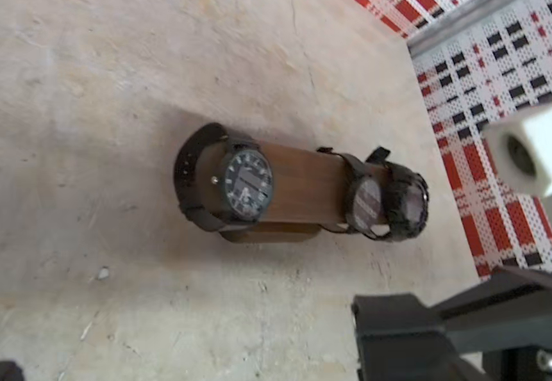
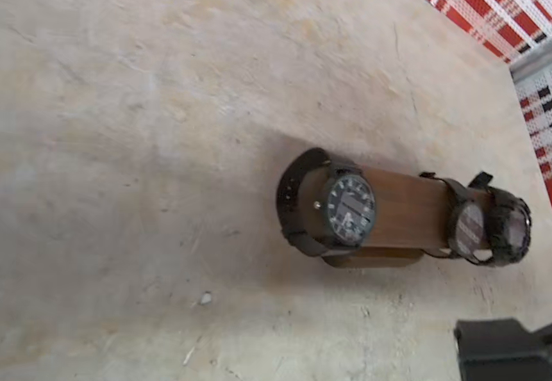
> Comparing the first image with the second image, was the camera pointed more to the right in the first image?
yes
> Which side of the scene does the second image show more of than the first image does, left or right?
left
